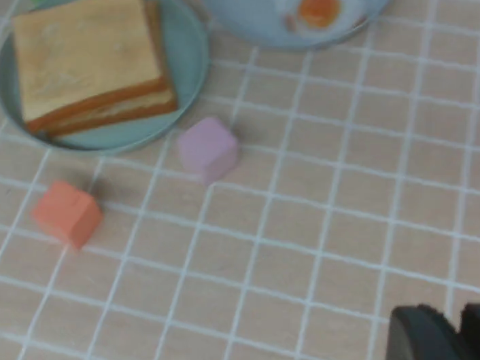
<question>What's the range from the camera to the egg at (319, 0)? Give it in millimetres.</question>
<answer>561 mm</answer>
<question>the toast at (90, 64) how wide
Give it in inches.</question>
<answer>4.5 in</answer>
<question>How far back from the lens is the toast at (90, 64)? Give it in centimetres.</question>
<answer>50.7 cm</answer>
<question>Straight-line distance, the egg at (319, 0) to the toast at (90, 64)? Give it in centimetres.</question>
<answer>21.7 cm</answer>
